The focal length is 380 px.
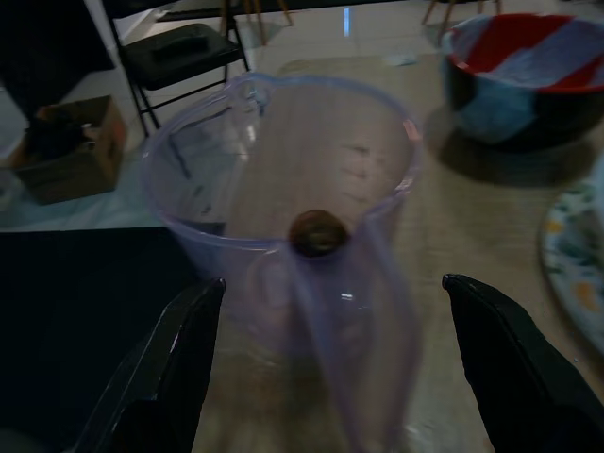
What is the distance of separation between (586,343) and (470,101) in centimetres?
16.6

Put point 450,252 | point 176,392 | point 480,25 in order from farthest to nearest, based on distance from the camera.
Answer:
point 480,25, point 450,252, point 176,392

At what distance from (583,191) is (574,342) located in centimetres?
11.4

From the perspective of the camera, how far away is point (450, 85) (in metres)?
0.279

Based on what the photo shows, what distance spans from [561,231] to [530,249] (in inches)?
0.78

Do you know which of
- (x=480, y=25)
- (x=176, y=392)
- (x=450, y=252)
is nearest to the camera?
(x=176, y=392)

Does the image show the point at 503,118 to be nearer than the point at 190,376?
No

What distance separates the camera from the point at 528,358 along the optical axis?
7.0 cm

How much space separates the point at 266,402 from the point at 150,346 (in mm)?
132

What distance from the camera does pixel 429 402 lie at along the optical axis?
177 mm

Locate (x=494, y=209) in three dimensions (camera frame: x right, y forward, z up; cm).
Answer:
(13.1, 26.1, 0.9)

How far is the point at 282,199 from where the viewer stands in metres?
0.263

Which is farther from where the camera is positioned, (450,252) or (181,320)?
(450,252)

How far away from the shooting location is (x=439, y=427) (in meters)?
0.170

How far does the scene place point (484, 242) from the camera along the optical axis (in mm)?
242

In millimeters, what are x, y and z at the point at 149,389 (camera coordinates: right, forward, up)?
(-26, 64, -28)

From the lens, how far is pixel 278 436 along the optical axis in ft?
0.579

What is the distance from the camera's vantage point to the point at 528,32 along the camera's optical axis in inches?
12.42

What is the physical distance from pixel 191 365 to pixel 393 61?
43.2 cm

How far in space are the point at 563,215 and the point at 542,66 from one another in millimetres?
157

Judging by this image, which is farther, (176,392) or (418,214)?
(418,214)

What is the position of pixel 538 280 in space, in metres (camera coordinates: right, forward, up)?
(0.135, 0.218, -0.034)

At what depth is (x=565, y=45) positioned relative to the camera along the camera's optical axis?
12.14 inches
